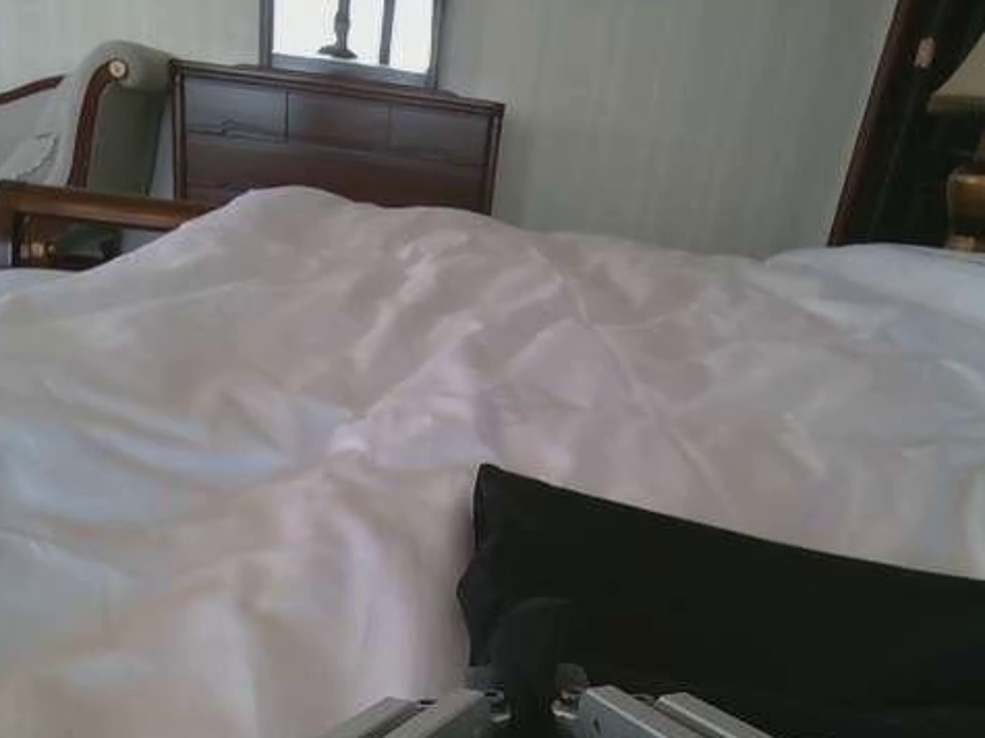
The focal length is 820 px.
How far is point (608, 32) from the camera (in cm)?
325.7
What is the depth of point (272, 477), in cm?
42.3
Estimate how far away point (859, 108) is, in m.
3.446
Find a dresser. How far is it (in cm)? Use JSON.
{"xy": [357, 139], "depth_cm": 290.2}
